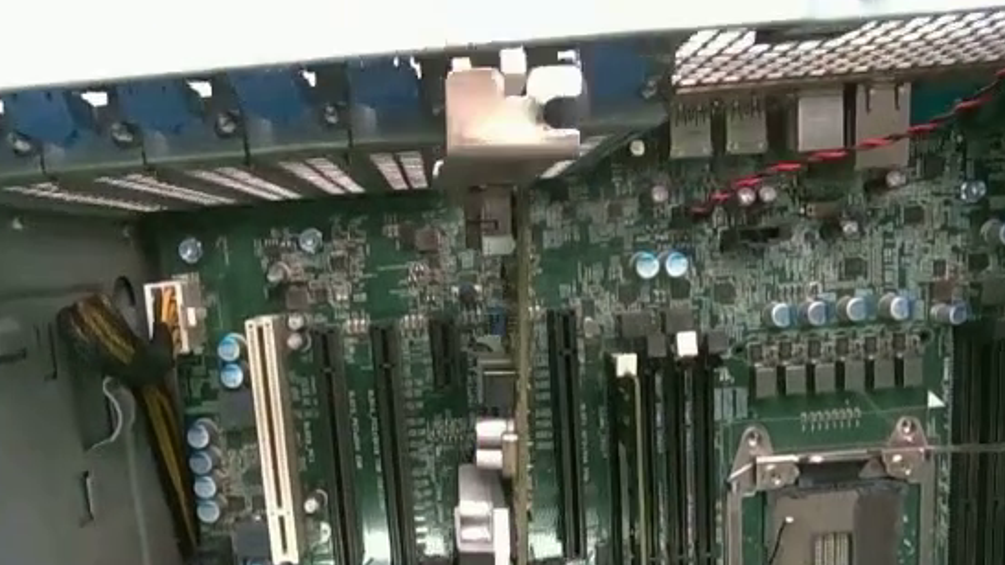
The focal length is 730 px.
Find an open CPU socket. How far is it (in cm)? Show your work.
Pixel: (825, 543)
Opposite edges: (727, 554), (934, 554)
Size in the image = 934 - 727 = 207 px
Actual size: about 7.7 cm
Distance = focal length * actual size / size in the image = 730 * 7.7 / 207 = 27.2 cm
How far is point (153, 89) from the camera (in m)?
0.121
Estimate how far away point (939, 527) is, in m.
0.264
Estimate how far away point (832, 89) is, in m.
0.215
